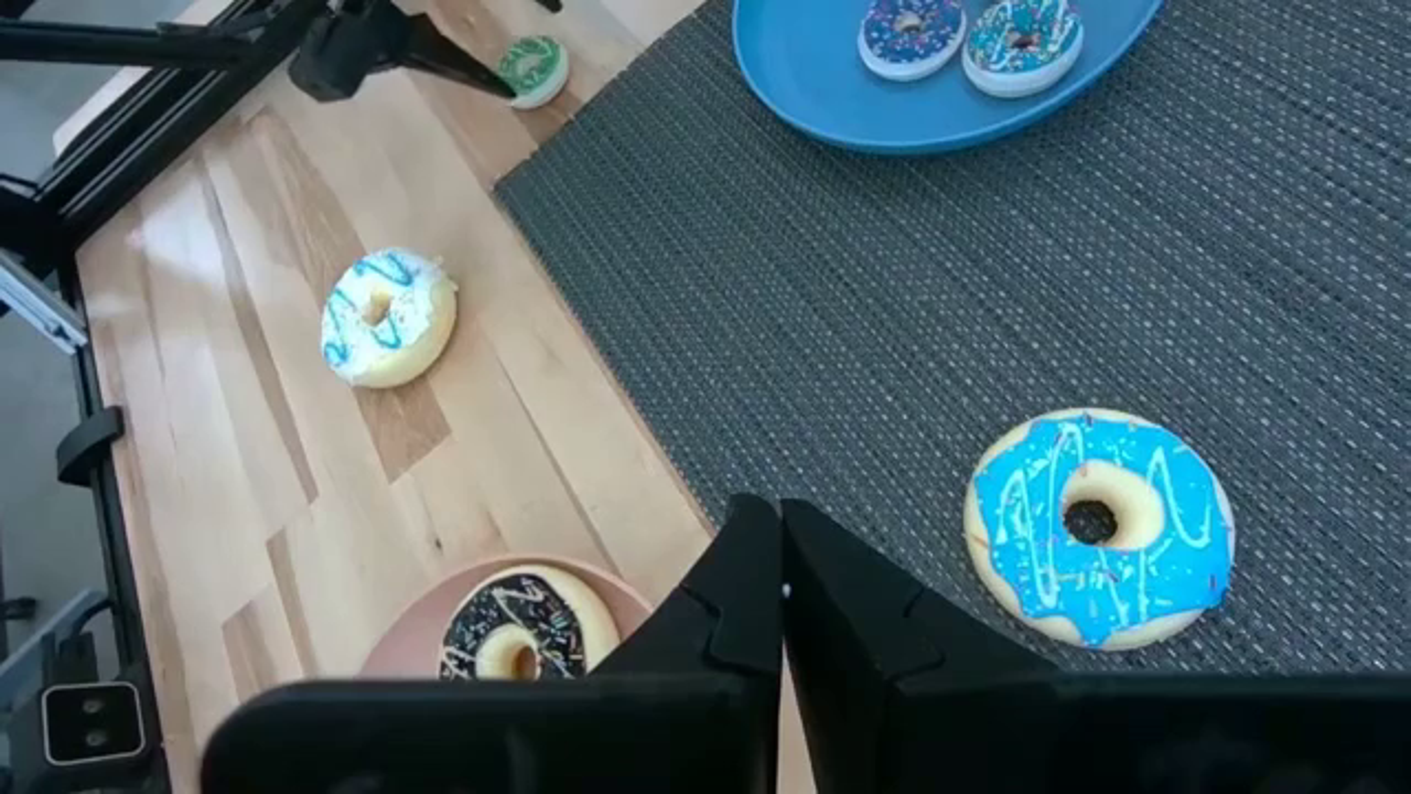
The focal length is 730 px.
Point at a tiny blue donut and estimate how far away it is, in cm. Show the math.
Location: (1026, 36)
Endpoints: (966, 49), (1079, 49)
Apparent size = 1079 - 966 = 113 px
True size ≈ 4.6 cm
Depth = focal length * true size / apparent size = 730 * 4.6 / 113 = 29.7 cm
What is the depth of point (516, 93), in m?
0.443
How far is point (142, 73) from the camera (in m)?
0.662
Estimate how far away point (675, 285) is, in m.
0.368
